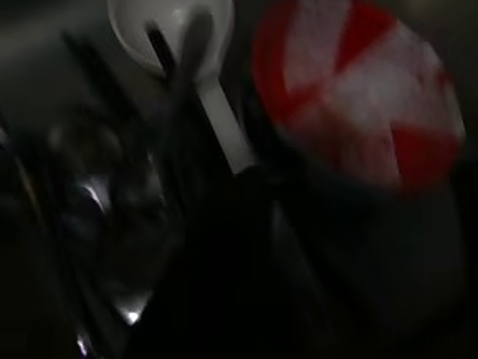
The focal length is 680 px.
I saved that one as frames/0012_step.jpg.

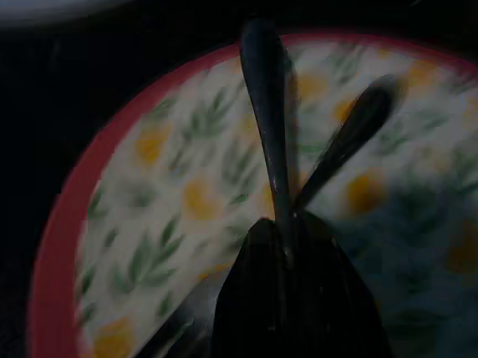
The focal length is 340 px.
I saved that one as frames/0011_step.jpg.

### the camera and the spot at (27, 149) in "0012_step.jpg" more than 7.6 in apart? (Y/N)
Y

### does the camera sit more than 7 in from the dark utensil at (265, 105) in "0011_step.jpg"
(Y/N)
N

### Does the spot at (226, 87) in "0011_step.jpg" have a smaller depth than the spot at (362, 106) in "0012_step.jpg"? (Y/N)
Y

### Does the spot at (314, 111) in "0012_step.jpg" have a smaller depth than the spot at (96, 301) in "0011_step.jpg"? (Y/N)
N

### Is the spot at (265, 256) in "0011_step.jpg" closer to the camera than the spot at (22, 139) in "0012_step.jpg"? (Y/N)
Y

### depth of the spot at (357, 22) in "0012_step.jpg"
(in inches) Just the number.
12.9

